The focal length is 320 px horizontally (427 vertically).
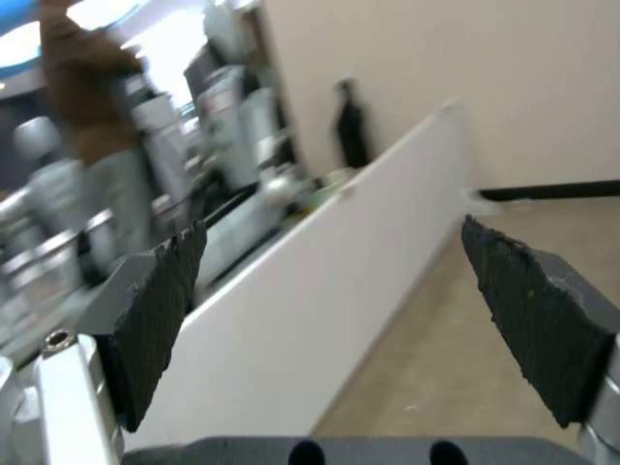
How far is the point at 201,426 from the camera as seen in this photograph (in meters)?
0.661

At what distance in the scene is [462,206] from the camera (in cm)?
142.7

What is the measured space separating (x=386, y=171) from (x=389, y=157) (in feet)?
0.132

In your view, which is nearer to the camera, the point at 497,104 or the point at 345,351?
the point at 345,351

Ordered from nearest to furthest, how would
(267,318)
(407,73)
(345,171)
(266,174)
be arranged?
1. (267,318)
2. (266,174)
3. (407,73)
4. (345,171)

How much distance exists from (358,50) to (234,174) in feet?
2.891

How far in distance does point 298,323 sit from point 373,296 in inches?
12.11

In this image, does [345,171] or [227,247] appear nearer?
[227,247]

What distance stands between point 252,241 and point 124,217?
0.821 metres

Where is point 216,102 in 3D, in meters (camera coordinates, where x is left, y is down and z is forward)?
(0.408, -0.423, 1.352)

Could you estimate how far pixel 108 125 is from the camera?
163.1 centimetres

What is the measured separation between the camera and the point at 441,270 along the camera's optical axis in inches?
49.19

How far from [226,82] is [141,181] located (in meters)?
0.738

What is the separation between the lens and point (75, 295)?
1854 millimetres

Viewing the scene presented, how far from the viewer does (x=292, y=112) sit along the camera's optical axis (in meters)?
2.292

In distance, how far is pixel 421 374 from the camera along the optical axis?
35.64 inches

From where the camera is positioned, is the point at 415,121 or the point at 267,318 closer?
the point at 267,318

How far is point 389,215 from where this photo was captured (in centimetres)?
107.7

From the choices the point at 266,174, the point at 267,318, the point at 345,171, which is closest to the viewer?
the point at 267,318

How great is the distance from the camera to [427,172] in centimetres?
123.3

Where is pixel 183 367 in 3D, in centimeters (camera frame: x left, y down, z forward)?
(25.8, 20.2, 63.6)

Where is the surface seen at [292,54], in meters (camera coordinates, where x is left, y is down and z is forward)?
(0.125, -0.892, 2.090)

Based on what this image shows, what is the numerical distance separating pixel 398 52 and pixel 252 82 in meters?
0.783
